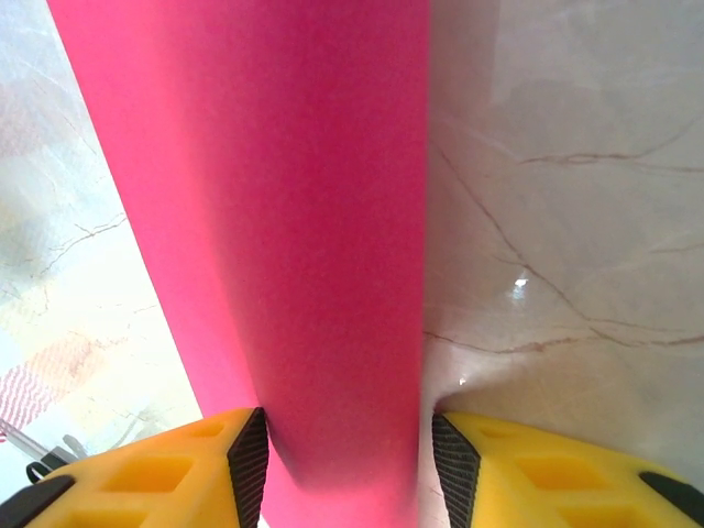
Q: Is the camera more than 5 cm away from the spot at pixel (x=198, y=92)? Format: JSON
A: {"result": true}
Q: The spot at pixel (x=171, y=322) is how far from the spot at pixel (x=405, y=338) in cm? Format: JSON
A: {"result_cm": 8.5}
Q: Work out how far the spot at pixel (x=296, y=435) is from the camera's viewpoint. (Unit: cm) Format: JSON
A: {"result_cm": 9.1}
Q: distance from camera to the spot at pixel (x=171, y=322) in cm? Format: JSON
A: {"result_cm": 13.2}
